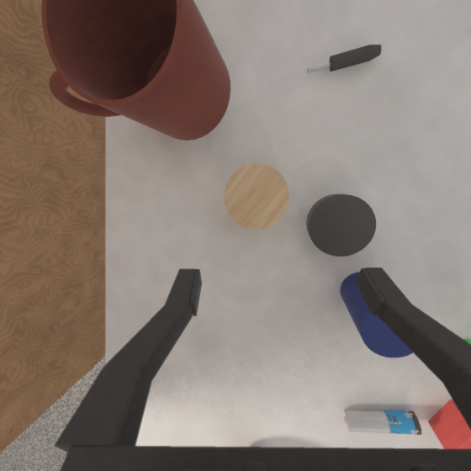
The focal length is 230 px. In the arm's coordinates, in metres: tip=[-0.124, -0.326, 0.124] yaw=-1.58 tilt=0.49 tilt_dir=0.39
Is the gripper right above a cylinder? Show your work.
Cylinder: at (256, 196)
Where the gripper would land: (283, 231)
Gap right in the image ≈ -0.022 m
Gap up in the image ≈ 0.036 m
Image right, in the arm's axes = (cos(yaw), sin(yaw)) = (cos(-1.58), sin(-1.58)) = (-0.009, -1.000)
Image up, in the arm's axes = (-sin(yaw), cos(yaw)) = (1.000, -0.009)
Move = gap right × image right + gap up × image up = -0.022 × (-0.009, -1.000) + 0.036 × (1.000, -0.009) = (0.036, 0.022) m
New position = tip + move = (-0.124, -0.326) + (0.036, 0.022) = (-0.088, -0.304) m
Length of the move = √(0.036² + 0.022²) = 0.042 m
Lined up (within 0.02 m)? 0.042 ≥ 0.02, so no
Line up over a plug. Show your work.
Plug: at (349, 58)
Where the gripper would land: (283, 231)
Gap right in the image ≈ 0.046 m
Gap up in the image ≈ 0.140 m
Image right, in the arm's axes = (cos(yaw), sin(yaw)) = (cos(-1.58), sin(-1.58)) = (-0.009, -1.000)
Image up, in the arm's axes = (-sin(yaw), cos(yaw)) = (1.000, -0.009)
Move = gap right × image right + gap up × image up = 0.046 × (-0.009, -1.000) + 0.140 × (1.000, -0.009) = (0.140, -0.047) m
New position = tip + move = (-0.124, -0.326) + (0.140, -0.047) = (0.016, -0.373) m
Length of the move = √(0.140² + (-0.047)²) = 0.148 m
Lined up before moving (within 0.02 m)? 0.148 ≥ 0.02, so no
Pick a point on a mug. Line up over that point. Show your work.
Mug: at (131, 57)
Where the gripper would land: (283, 231)
Gap right in the image ≈ -0.130 m
Gap up in the image ≈ 0.152 m
Image right, in the arm's axes = (cos(yaw), sin(yaw)) = (cos(-1.58), sin(-1.58)) = (-0.009, -1.000)
Image up, in the arm's axes = (-sin(yaw), cos(yaw)) = (1.000, -0.009)
Move = gap right × image right + gap up × image up = -0.130 × (-0.009, -1.000) + 0.152 × (1.000, -0.009) = (0.153, 0.129) m
New position = tip + move = (-0.124, -0.326) + (0.153, 0.129) = (0.029, -0.197) m
Length of the move = √(0.153² + 0.129²) = 0.200 m
Lined up before moving (within 0.02 m)? 0.200 ≥ 0.02, so no
